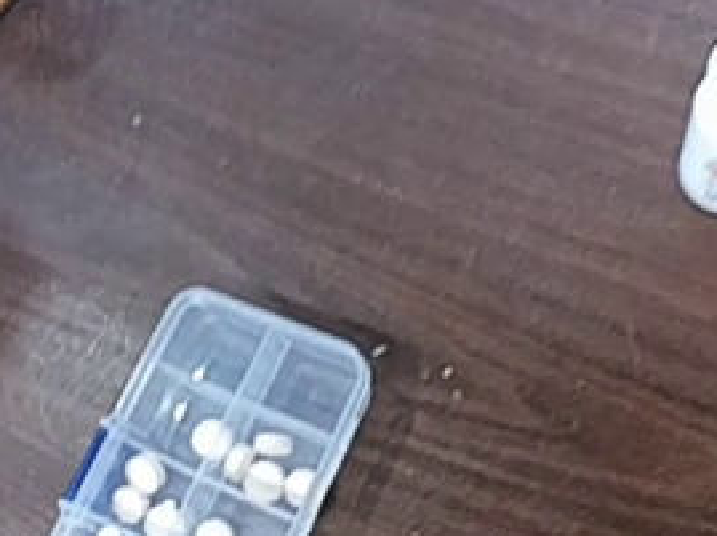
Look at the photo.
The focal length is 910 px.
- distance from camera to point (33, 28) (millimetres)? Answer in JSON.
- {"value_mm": 361}
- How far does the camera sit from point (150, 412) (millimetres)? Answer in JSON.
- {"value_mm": 265}
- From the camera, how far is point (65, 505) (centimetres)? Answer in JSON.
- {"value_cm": 25.4}
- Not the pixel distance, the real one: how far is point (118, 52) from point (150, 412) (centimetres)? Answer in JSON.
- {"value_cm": 15.6}
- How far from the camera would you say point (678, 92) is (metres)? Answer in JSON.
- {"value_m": 0.298}
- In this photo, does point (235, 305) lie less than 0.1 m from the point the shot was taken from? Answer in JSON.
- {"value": false}
